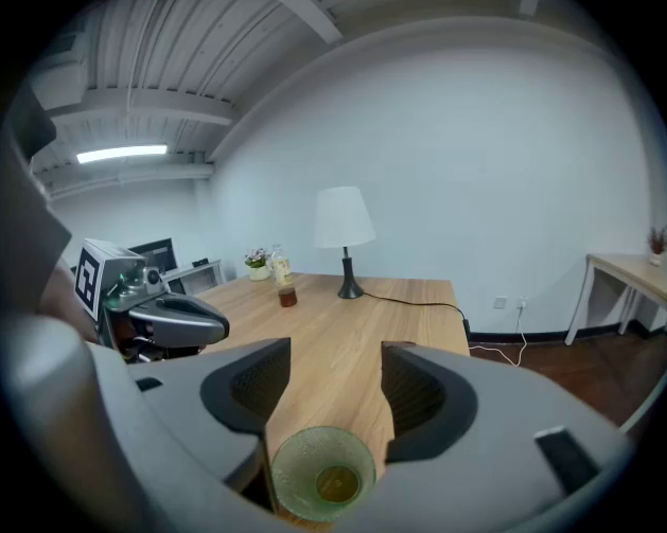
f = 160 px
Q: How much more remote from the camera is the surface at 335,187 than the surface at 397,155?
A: 29 cm.
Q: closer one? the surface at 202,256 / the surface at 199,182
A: The surface at 199,182.
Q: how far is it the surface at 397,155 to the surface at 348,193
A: 78 cm.
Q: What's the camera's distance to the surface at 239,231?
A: 202 cm.
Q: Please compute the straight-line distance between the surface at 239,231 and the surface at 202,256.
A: 140 cm.
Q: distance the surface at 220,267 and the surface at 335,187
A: 218 cm.
